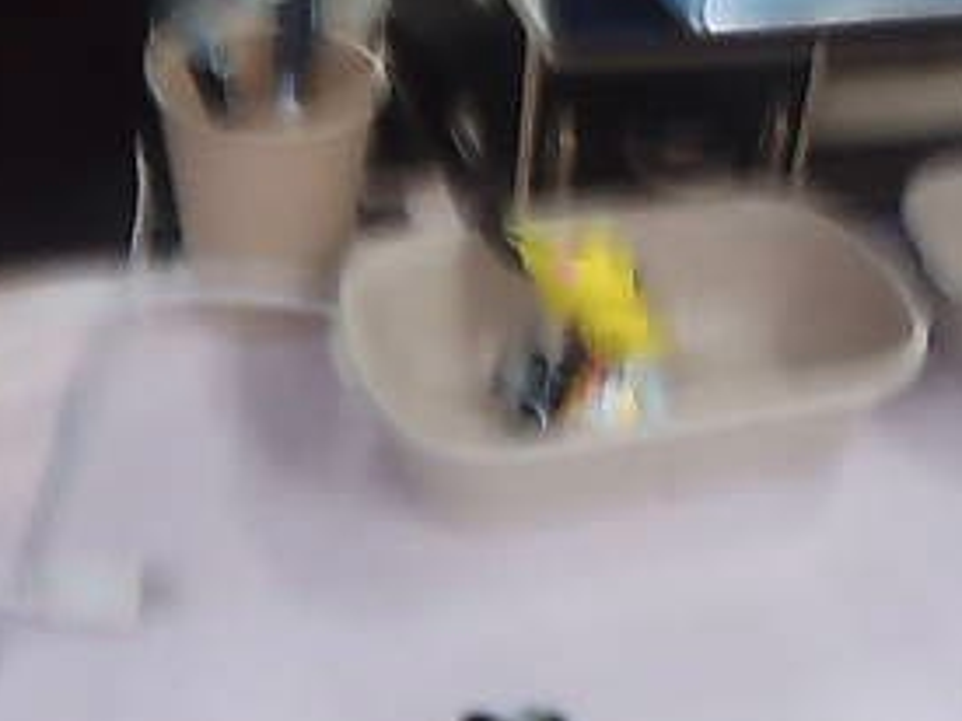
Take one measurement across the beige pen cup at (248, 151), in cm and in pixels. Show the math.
Actual size ≈ 8.3 cm
Edge pixels: (225, 265), (272, 36)
Apparent size = √((272 − 225)² + (265 − 36)²) = 234 px
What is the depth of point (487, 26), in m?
0.56
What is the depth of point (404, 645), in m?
0.44
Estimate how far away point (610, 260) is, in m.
0.51
